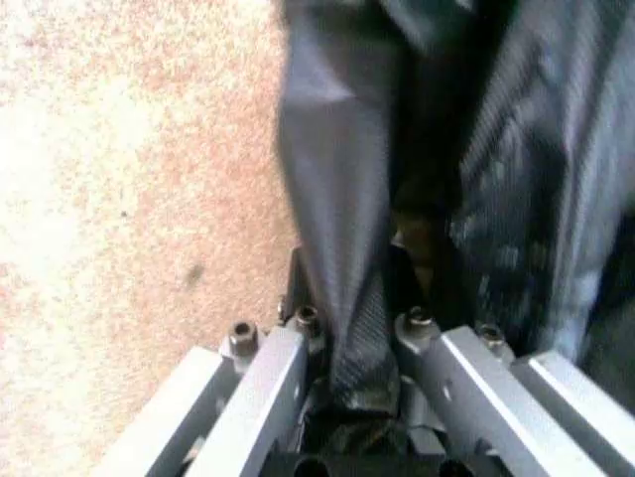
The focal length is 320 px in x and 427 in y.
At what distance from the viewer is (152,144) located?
1.137 feet

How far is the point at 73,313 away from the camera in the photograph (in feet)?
1.035

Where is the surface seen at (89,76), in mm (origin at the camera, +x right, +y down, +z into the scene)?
(-250, -136, 354)

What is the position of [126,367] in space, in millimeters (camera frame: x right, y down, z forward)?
(-183, 92, 310)

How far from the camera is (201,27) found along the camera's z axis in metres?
0.370

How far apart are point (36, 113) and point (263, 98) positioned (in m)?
0.243

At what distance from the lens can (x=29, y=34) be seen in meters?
0.356

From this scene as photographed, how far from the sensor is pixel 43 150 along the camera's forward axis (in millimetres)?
339

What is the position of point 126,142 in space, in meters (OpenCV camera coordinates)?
(-0.203, -0.079, 0.345)

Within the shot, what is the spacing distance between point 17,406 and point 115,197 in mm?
169

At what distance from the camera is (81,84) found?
0.352m

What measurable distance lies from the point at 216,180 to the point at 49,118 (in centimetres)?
18.8

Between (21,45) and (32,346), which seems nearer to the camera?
(32,346)

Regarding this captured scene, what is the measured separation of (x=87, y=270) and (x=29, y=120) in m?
0.143

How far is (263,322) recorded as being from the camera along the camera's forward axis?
1.056 ft

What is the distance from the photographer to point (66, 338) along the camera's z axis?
12.27 inches

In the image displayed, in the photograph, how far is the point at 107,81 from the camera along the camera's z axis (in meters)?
0.354

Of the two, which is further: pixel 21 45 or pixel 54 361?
pixel 21 45

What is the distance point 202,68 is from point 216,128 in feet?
0.191

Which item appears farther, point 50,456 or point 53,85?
point 53,85

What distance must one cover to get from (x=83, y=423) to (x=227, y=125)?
260 mm
